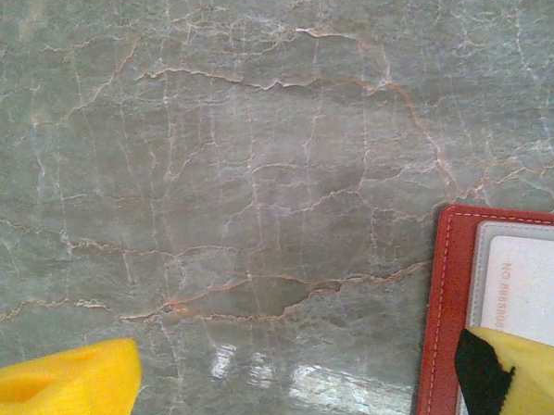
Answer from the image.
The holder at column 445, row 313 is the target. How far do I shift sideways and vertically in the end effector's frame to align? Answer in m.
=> right 0.055 metres, then down 0.021 metres
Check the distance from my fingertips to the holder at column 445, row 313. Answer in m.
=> approximately 0.069 metres
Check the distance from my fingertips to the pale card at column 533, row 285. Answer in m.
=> approximately 0.087 metres
